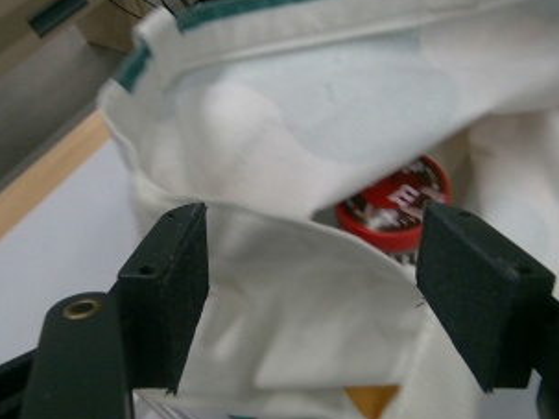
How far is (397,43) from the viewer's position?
0.238 m

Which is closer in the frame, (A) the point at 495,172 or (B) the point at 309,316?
(B) the point at 309,316

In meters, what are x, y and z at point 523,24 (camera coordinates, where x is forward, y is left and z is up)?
(0.229, -0.139, 0.105)

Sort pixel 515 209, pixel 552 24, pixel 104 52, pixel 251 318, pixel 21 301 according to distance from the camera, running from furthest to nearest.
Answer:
pixel 104 52, pixel 21 301, pixel 515 209, pixel 552 24, pixel 251 318

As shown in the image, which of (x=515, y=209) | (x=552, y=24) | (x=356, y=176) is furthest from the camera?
(x=515, y=209)

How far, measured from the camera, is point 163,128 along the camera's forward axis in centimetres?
21.0

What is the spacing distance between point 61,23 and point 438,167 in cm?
146.1

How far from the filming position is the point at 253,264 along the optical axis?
0.534 feet

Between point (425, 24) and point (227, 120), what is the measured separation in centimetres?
12.9

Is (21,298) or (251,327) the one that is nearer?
(251,327)

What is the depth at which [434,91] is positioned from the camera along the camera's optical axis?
21.6cm

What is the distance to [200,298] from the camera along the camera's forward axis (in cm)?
9.4

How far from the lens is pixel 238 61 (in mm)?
236

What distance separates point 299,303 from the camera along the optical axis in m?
0.175

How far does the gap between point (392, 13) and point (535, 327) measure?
214mm

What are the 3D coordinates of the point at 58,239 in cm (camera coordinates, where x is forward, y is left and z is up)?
(36.5, 20.5, -2.7)

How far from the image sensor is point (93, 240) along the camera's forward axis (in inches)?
13.92

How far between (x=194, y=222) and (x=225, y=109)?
5.71 inches

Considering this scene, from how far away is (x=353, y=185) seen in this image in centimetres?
20.3

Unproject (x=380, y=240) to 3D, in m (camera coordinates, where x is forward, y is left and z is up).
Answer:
(0.218, -0.055, -0.017)

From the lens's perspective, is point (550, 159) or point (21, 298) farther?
point (21, 298)

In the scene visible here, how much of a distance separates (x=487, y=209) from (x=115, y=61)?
72.15 inches

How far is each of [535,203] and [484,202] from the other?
3.0 cm
